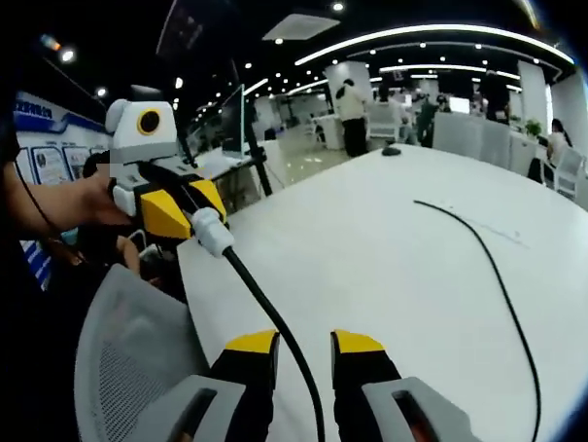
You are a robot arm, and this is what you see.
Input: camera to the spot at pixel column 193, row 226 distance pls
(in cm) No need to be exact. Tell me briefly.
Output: The spot at pixel column 193, row 226 sits about 12 centimetres away.
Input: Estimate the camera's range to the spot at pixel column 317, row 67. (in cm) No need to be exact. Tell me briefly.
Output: Roughly 488 centimetres.
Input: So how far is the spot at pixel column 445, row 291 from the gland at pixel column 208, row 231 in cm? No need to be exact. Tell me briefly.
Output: It comes to 32 centimetres.
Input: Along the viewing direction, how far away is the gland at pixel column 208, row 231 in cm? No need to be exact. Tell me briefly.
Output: Close to 12 centimetres.
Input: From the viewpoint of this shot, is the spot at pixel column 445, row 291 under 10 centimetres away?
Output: no
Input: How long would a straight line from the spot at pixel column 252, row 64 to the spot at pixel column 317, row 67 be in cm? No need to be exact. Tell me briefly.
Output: The distance is about 203 centimetres.
